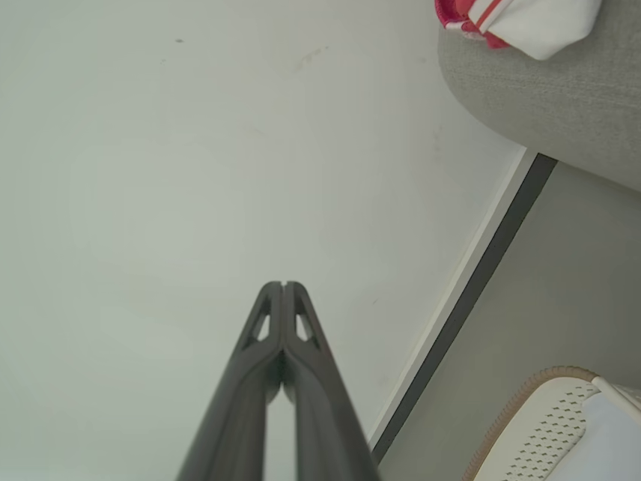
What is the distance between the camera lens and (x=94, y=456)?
0.741m

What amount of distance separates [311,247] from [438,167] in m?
0.238

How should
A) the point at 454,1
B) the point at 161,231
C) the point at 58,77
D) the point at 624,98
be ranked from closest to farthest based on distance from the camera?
the point at 624,98 → the point at 454,1 → the point at 58,77 → the point at 161,231

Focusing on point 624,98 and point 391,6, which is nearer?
point 624,98

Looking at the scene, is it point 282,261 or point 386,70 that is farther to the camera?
point 282,261

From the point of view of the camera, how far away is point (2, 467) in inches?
27.94

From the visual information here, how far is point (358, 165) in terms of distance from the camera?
575 mm

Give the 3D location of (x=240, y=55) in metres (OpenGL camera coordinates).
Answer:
(-0.106, 0.242, -0.486)

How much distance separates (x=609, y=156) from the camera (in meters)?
0.246

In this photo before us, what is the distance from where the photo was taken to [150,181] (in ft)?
1.736

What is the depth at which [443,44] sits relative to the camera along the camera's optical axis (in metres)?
0.379

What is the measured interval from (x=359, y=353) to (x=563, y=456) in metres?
0.369

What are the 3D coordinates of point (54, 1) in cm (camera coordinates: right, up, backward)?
(-32.2, 29.2, -42.1)

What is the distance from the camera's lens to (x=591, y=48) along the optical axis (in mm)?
212

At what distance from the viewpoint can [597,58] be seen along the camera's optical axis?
0.688ft

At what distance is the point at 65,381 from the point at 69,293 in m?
0.213

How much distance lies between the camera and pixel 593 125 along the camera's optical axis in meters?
0.235

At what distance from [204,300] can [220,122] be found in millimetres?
302

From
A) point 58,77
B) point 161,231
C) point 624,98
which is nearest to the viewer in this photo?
point 624,98

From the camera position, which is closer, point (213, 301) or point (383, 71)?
point (383, 71)

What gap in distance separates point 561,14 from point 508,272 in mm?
551

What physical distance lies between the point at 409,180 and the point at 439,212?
82 millimetres

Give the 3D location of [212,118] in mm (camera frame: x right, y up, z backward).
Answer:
(-152, 170, -511)
